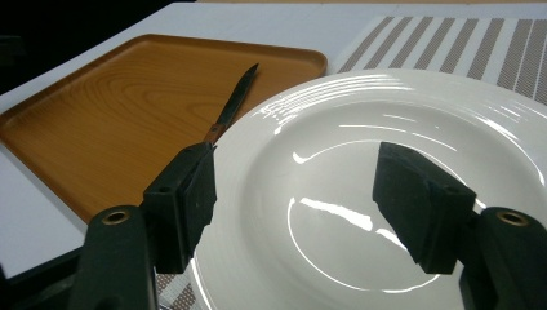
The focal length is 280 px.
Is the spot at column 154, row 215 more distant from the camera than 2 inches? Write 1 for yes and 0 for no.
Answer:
1
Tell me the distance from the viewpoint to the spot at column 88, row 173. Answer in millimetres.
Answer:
I'd say 257 millimetres.
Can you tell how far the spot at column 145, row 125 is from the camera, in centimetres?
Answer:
Looks like 29.3 centimetres.
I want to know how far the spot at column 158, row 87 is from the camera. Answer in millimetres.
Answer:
Around 351 millimetres.
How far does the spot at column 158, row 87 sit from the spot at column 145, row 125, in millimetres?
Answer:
Roughly 80 millimetres.
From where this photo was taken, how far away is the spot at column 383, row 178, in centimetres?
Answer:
Roughly 9.6 centimetres.
